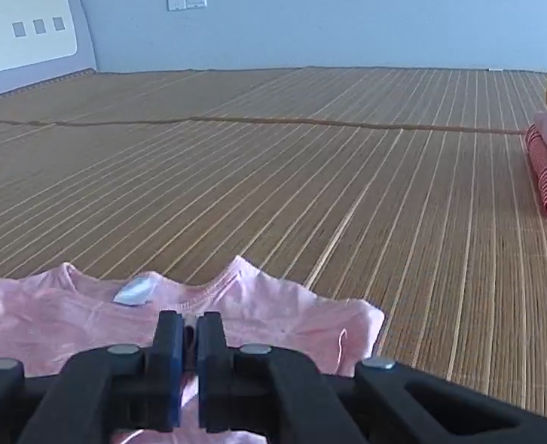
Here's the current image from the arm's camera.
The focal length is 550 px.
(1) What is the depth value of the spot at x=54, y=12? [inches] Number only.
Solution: 81.0
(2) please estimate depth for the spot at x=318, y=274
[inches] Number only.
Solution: 20.7
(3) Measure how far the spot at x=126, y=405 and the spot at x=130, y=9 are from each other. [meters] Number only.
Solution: 2.333
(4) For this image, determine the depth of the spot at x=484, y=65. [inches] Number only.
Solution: 70.3
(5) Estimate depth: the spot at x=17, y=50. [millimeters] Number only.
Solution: 1878
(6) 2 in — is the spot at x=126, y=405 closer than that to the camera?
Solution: no
